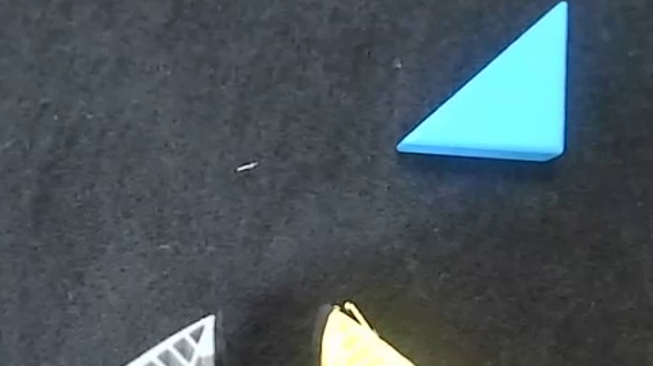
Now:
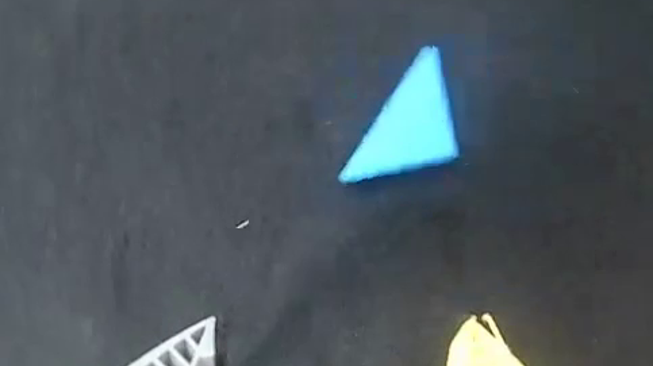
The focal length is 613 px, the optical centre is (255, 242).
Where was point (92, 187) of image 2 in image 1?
[51, 47]
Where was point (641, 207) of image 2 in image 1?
out of view
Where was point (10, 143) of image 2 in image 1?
out of view
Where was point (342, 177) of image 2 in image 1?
[403, 146]
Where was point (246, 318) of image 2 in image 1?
[212, 297]
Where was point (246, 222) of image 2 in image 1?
[254, 165]
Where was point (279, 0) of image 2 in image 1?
out of view
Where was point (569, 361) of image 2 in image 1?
out of view
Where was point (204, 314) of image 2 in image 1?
[155, 274]
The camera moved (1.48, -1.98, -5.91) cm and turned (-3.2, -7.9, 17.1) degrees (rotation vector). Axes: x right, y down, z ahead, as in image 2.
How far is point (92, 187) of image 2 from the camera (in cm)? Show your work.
Match in image 1: (51, 47)
Lens distortion: small
With the camera's turn undone = (51, 47) rotated by (3.2, 7.9, -17.1) degrees = (86, 73)
Parallax in y = 73 − 187 = -114 px
Pixels from centre = 73 − 242 = -169 px
Depth = (focal length × move down − pixels from centre × move ahead) / parallax = (613 × (-1.98) − (-169) × (-5.91)) / (-114) = (-1213.74 − 998.79) / (-114) = -2212.53 / (-114) = 19.4 cm
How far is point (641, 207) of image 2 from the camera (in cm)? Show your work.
Match in image 1: out of view, so can't triangulate
Depth ≈ 18.1 cm
